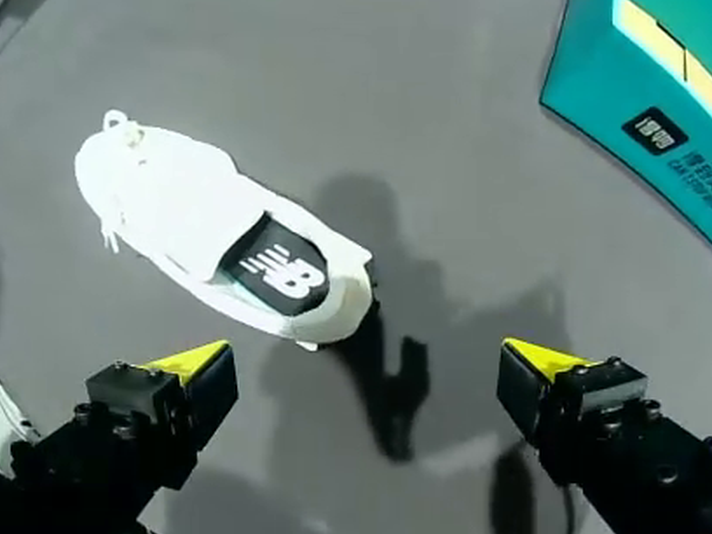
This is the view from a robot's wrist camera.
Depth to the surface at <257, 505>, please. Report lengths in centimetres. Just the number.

29.5

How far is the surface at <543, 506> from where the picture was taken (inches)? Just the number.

11.8

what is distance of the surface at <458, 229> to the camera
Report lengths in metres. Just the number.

0.312

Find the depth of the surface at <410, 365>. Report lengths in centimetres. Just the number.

30.6

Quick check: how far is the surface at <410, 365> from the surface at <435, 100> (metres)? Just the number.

0.242

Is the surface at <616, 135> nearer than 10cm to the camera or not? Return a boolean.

false

